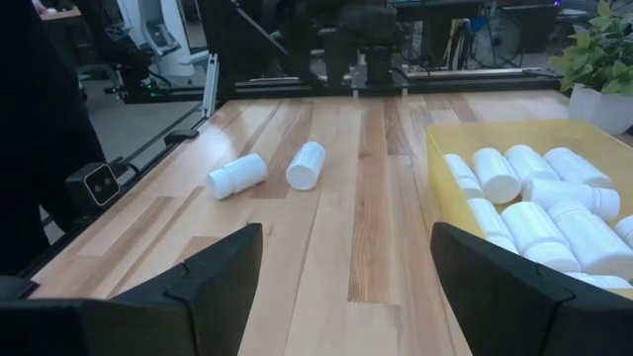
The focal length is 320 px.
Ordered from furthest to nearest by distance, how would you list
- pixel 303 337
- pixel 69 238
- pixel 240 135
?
pixel 240 135 → pixel 69 238 → pixel 303 337

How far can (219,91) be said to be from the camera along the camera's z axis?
29.73 inches

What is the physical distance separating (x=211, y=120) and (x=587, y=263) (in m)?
0.628

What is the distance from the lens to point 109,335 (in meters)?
0.041

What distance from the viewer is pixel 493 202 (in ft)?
1.160

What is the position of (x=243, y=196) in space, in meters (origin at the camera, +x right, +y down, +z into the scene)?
(-0.095, 0.022, 0.415)

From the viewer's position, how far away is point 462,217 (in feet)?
0.929

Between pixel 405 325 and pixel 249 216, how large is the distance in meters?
0.210

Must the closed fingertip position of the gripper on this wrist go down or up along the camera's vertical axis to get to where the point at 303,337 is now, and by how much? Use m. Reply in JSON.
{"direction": "down", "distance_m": 0.103}

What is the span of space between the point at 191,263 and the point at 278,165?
0.407 metres

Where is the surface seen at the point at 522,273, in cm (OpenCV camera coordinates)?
(4.4, 2.0, 6.8)

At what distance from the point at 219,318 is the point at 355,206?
315mm

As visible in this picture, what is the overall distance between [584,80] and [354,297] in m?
0.478

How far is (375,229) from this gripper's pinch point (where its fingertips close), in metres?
0.243

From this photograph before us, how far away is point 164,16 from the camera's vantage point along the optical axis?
3.443 m

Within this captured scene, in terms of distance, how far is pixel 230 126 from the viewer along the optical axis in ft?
2.046

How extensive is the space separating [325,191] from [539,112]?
17.42 inches

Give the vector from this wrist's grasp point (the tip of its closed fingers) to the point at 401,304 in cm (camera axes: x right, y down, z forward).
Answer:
(5.8, 8.4, 15.5)

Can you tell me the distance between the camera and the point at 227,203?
40.4 centimetres

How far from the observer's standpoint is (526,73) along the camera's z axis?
2.327 ft

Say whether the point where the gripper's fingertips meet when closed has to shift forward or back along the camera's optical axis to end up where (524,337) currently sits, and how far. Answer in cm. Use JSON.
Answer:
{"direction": "back", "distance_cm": 4.5}

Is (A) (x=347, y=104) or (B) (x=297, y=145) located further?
(A) (x=347, y=104)

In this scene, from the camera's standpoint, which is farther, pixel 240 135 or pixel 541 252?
pixel 240 135

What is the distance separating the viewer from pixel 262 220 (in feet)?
1.215

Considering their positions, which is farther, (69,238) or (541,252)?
(69,238)

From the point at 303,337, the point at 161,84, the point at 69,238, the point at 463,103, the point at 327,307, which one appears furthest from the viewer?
the point at 161,84

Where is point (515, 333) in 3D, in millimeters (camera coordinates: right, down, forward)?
(41, 32, 66)
